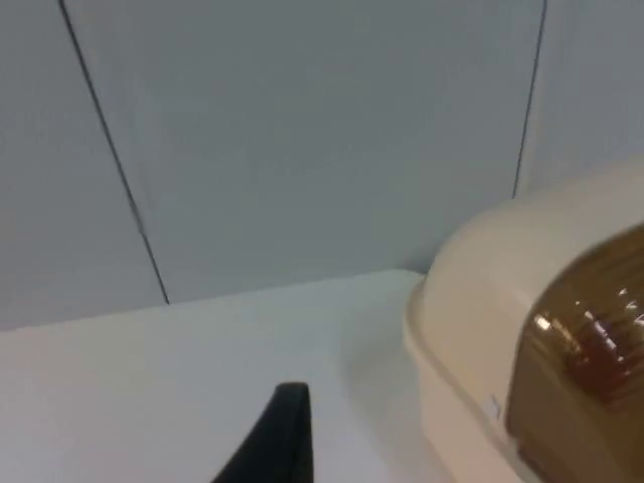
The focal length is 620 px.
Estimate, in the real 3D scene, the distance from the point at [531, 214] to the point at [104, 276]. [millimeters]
450
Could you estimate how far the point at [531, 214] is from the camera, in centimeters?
39.1
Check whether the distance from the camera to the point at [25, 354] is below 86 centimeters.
Yes
